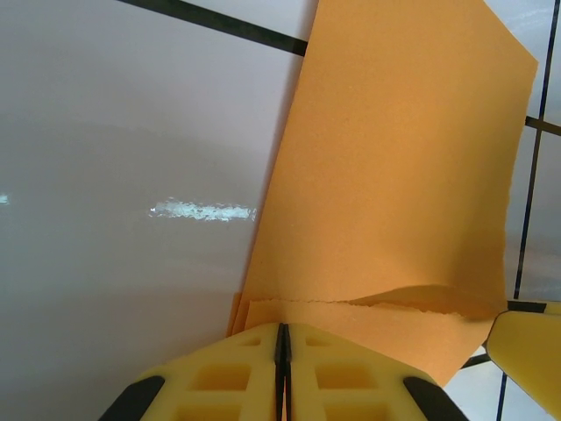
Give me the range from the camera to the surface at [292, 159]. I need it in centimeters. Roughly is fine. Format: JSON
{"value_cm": 9}
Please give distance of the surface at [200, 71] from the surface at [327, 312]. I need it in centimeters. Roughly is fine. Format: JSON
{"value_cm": 7}
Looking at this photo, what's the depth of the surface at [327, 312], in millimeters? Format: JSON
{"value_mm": 102}
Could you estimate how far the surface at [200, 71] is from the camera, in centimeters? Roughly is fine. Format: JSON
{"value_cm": 8}
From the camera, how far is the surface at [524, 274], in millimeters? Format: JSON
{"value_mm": 153}
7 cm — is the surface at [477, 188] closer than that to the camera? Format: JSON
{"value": false}
